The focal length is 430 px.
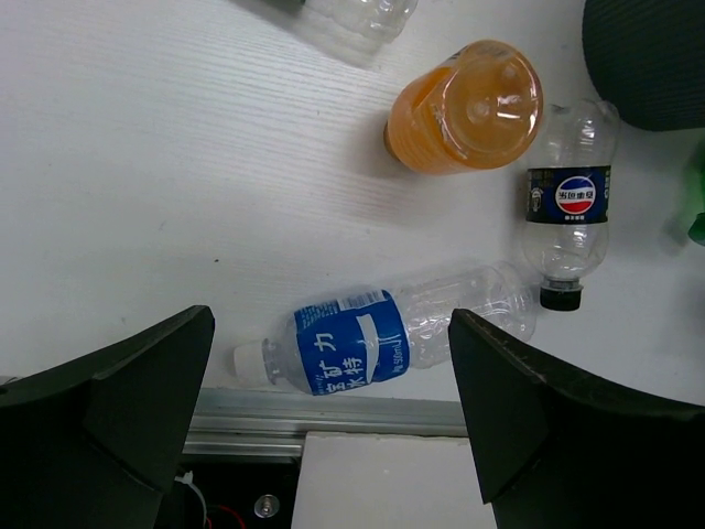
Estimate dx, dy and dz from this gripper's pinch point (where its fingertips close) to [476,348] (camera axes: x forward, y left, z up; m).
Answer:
(-0.030, -0.042, -0.005)

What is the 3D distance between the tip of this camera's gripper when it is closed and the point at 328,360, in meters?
0.130

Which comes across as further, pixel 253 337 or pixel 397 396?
pixel 397 396

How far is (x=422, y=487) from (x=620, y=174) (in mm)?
318

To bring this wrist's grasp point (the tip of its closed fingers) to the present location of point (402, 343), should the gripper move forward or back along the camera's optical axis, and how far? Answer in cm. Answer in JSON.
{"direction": "forward", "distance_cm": 13.0}

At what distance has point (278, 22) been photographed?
29.0 centimetres

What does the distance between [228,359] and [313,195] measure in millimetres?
136

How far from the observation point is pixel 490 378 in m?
0.107

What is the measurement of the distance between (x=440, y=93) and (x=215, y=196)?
16.7 cm

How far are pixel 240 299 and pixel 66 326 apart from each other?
117 millimetres

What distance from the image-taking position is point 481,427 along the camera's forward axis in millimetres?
115

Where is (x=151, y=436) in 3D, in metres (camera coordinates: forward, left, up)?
(0.105, 0.047, -0.041)

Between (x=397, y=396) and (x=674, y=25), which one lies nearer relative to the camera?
(x=674, y=25)

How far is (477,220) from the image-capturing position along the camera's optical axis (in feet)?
1.133

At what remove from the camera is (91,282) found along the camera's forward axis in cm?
29.0

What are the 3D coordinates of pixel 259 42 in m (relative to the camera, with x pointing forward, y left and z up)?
(0.290, 0.057, 0.152)

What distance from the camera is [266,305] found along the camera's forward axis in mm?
319

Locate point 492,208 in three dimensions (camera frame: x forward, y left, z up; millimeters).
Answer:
(346, -119, 48)

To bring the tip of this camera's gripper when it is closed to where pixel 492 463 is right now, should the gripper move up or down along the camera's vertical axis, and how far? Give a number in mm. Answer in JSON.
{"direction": "down", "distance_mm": 31}

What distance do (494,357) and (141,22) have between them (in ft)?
0.968

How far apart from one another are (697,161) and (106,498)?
492 millimetres

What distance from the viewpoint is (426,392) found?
36.1 cm

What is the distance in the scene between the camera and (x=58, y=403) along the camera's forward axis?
0.071m

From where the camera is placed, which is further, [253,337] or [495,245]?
[495,245]

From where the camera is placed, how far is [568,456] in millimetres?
71
